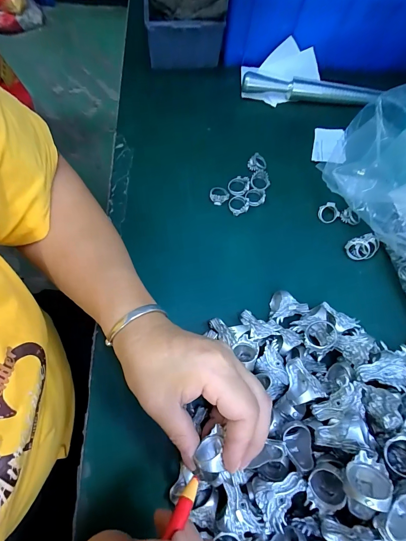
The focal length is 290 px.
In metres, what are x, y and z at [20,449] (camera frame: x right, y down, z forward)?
(-0.127, 0.125, 0.175)

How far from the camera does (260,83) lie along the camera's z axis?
39.6 centimetres

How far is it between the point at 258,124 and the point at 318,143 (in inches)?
3.10

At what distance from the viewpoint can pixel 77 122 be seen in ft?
4.443

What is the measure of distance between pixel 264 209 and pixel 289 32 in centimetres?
21.4

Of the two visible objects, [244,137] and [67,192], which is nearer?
[67,192]

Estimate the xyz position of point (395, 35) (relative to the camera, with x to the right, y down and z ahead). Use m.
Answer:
(0.224, -0.269, 0.399)

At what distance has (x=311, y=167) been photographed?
0.373m

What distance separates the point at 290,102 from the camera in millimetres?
406

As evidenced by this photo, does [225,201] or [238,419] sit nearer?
[238,419]

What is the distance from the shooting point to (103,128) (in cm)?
135.9

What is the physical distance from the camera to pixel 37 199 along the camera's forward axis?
0.707ft

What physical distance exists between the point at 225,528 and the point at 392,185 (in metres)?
0.319

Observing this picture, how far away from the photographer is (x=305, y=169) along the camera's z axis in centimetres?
37.1

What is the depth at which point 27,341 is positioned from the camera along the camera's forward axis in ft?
0.622

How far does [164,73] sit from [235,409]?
43.5 cm

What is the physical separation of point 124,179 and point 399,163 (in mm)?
272

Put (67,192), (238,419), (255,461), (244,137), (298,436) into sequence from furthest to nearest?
1. (244,137)
2. (67,192)
3. (298,436)
4. (255,461)
5. (238,419)

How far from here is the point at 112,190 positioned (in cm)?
33.3

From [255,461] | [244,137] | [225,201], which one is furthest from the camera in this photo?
[244,137]

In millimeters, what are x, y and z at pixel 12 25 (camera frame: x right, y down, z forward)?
(-1092, -1354, 1765)

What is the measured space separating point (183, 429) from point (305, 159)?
33.7cm

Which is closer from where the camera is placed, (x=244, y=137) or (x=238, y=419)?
(x=238, y=419)
